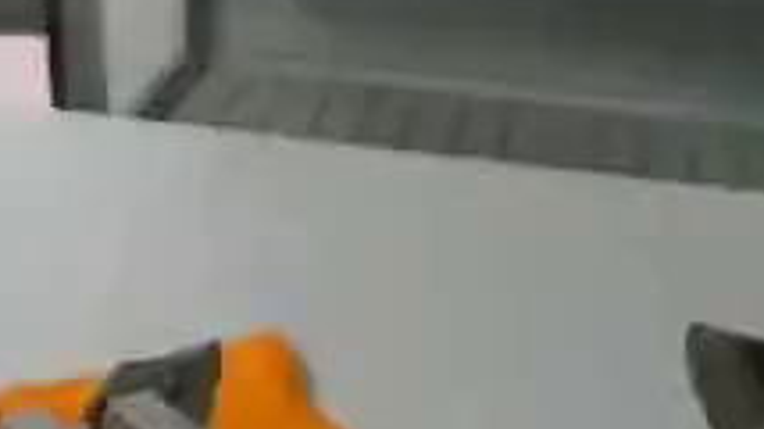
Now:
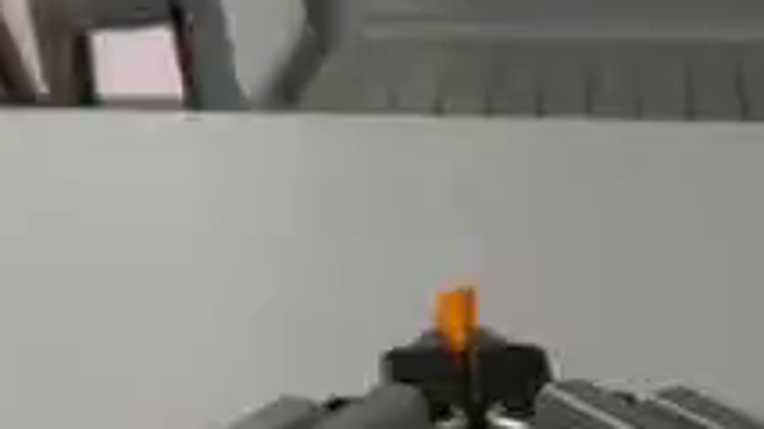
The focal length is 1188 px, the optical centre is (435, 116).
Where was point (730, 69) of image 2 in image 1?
[587, 135]
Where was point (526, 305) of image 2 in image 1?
[351, 314]
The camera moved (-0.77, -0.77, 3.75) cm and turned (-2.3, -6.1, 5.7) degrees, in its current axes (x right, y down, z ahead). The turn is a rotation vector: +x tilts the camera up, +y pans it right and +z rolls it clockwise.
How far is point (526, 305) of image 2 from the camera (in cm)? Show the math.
Match in image 1: (351, 314)
Lens distortion: small
Corrected for the turn = (351, 314) rotated by (2.3, 6.1, -5.7) degrees = (495, 266)
Shift in y = 266 - 305 = -39 px
Pixels from centre = 266 - 116 = 150 px
Depth = (focal length × move down - pixels from centre × move ahead) / shift = (1188 × (-0.77) - 150 × 3.75) / (-39) = (-914.76 - 562.5) / (-39) = -1477.26 / (-39) = 37.9 cm
